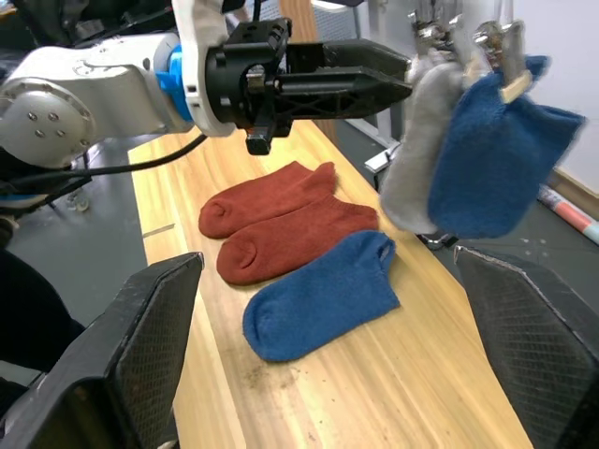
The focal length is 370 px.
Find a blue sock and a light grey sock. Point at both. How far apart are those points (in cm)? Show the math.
Blue sock: at (502, 149), depth ≈ 25.4 cm
Light grey sock: at (437, 93), depth ≈ 25.4 cm
Gap across the image ≈ 6.0 cm
Depth gap = 25.4 − 25.4 = 0.0 cm
Straight-line distance = √(gap across the image² + depth gap²) = √(6.0² + 0.0²) = 6.0 cm
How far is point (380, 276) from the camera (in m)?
0.358
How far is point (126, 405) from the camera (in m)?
0.060
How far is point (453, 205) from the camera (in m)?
0.294
